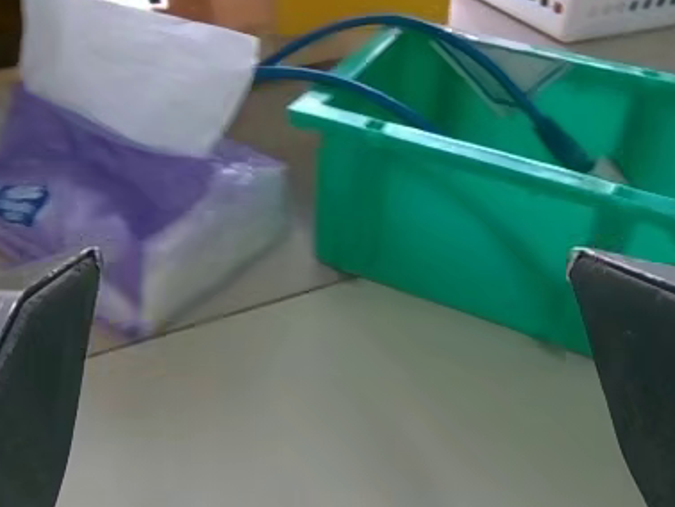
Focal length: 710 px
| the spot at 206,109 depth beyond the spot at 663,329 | 7 inches |
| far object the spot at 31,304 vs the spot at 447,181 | the spot at 447,181 |
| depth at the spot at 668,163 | 12 inches |
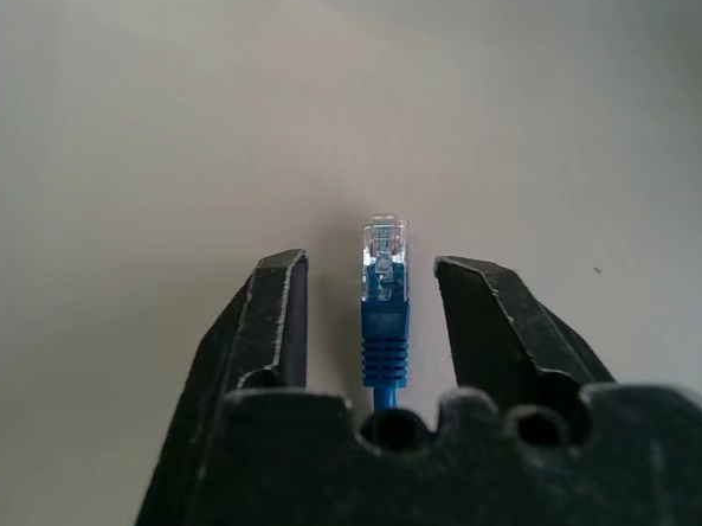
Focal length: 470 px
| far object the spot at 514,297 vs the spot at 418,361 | the spot at 418,361 |
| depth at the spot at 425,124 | 5 inches |
